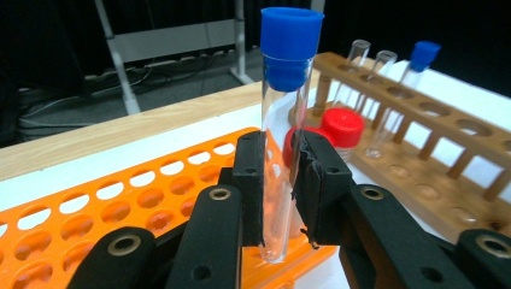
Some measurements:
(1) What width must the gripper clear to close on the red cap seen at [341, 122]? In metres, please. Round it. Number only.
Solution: 0.02
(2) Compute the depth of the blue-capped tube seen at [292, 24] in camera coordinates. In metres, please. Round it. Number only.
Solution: 0.05
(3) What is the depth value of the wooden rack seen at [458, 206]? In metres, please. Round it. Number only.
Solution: 0.22
